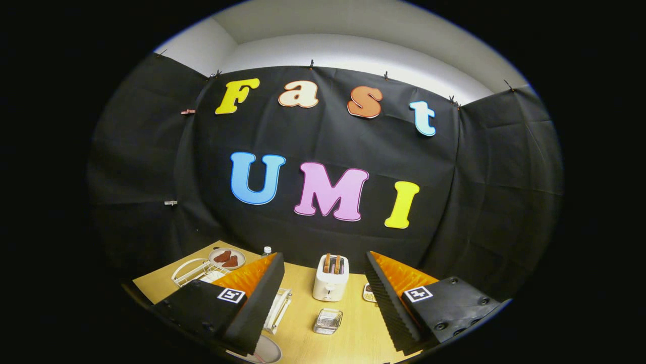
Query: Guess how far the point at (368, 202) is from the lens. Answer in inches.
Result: 33.1 inches
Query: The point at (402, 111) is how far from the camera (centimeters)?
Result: 81.1 centimeters
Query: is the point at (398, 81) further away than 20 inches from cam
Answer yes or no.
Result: yes
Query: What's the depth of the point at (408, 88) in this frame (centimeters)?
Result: 80.3 centimeters
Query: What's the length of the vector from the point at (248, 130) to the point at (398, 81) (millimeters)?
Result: 1029 millimeters
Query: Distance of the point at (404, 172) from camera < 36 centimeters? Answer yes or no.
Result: no
